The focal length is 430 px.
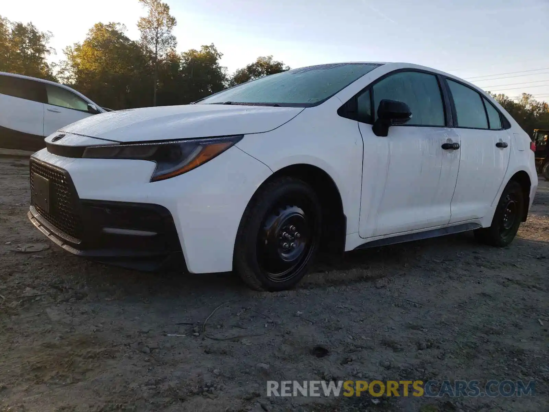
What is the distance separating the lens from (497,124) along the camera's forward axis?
430cm

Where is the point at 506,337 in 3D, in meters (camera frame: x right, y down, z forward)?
(1.32, 0.74, 2.45)

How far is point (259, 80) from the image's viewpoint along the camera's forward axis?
3891 millimetres

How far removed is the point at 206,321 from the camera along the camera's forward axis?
232 centimetres

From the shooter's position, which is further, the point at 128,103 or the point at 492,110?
the point at 128,103

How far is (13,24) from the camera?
4541 cm

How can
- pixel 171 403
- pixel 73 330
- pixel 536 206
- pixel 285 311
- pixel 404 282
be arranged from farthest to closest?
pixel 536 206, pixel 404 282, pixel 285 311, pixel 73 330, pixel 171 403

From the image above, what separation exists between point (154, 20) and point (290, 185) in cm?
4293

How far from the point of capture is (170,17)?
4062 cm

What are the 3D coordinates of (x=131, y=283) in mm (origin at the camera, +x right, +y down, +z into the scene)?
(-899, 488, 2729)

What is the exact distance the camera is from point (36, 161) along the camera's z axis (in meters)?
2.81

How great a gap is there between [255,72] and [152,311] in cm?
6155

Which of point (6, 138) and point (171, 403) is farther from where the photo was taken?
point (6, 138)

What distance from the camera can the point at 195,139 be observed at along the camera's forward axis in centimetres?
228

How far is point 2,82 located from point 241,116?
26.2 feet

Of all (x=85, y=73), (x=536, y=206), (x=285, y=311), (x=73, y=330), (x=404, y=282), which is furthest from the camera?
(x=85, y=73)

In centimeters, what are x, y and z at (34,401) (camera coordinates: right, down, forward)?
(-87, 71, 157)

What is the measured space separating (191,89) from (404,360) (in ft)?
156

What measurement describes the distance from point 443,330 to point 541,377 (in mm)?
529

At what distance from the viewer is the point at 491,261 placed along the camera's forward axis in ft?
13.2

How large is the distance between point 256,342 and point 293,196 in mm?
918

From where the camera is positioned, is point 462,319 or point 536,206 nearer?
point 462,319

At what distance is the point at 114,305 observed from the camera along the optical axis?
7.98 feet
